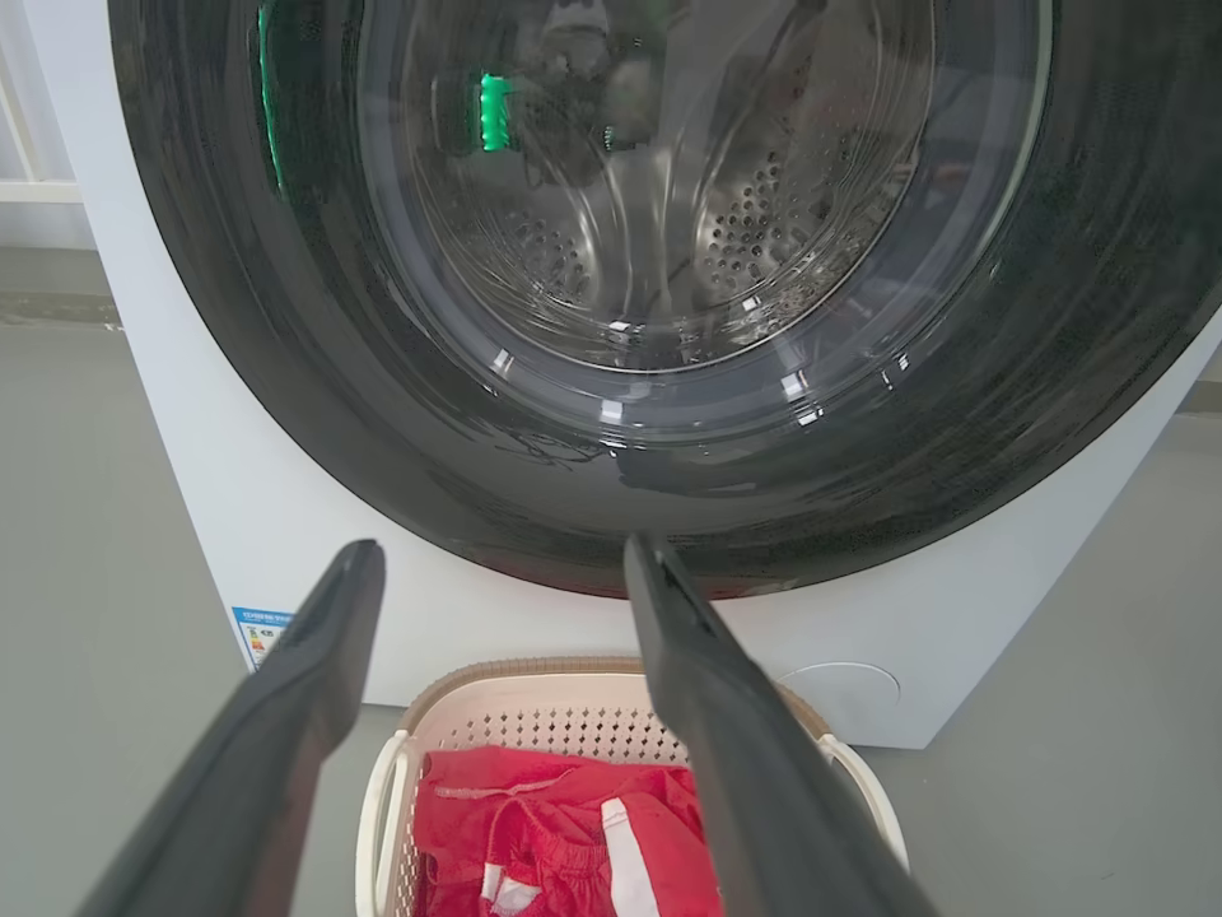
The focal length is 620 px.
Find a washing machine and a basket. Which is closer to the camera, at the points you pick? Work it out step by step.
Washing machine: pixel (759, 278), depth ≈ 31.0 cm
Basket: pixel (544, 704), depth ≈ 43.8 cm
Depths: 31.0 < 43.8
Closer to the camera: washing machine
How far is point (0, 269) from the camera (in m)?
0.997
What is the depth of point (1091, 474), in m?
0.337
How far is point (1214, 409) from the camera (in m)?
1.043
